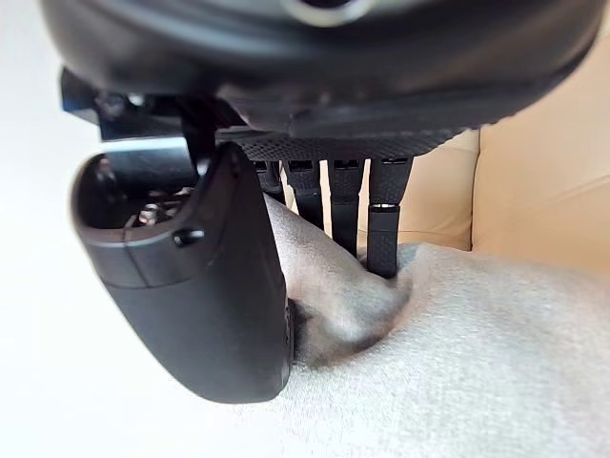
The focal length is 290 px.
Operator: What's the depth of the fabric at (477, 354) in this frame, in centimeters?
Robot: 8.8 cm
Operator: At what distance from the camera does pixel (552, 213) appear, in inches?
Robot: 12.3 in
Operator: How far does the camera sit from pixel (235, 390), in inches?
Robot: 3.2 in
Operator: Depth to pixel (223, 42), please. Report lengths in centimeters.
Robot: 4.0 cm
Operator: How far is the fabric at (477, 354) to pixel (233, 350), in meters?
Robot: 0.073 m
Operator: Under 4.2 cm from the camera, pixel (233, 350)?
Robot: No
